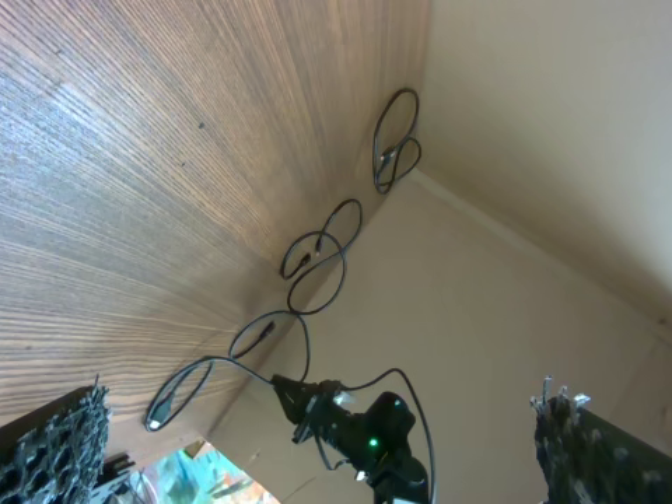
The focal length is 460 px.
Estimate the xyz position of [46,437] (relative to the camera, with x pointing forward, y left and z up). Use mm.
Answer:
(74, 48, -31)

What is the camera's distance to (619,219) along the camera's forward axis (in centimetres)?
73.5

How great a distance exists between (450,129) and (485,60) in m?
0.203

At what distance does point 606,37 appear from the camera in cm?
46.7

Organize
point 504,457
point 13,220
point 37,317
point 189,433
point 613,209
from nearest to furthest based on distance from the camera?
point 13,220 < point 37,317 < point 613,209 < point 189,433 < point 504,457

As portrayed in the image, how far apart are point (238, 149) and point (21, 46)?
212mm

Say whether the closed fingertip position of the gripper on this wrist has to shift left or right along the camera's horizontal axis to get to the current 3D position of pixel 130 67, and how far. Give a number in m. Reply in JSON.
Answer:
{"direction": "left", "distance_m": 0.116}

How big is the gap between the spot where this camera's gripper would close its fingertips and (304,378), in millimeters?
944

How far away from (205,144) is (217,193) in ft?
0.230

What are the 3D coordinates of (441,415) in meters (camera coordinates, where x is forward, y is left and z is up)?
(0.961, -0.223, -0.345)

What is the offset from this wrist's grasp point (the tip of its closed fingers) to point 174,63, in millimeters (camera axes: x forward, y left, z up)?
(189, 100, 153)

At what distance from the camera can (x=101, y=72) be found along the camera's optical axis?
244mm

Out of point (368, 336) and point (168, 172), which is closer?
point (168, 172)

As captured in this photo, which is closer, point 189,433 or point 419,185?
point 189,433

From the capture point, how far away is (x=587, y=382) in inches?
37.40

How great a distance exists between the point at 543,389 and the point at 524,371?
2.08 inches

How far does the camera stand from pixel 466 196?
99.7cm

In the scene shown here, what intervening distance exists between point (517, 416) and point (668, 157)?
23.61 inches

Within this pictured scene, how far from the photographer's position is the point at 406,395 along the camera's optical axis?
976 mm

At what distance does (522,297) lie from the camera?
99.1 centimetres

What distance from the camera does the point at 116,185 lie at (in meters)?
0.304

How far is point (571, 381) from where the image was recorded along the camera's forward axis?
3.125 ft

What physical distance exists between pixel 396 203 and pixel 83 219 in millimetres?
821

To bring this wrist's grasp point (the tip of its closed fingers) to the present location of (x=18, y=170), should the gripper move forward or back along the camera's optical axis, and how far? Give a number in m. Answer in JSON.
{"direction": "forward", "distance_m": 0.142}

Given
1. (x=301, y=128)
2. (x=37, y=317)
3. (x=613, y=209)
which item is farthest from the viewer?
(x=613, y=209)

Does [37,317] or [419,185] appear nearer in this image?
[37,317]

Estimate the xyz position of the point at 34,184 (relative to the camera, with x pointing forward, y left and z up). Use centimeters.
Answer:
(24.9, 16.9, 3.8)
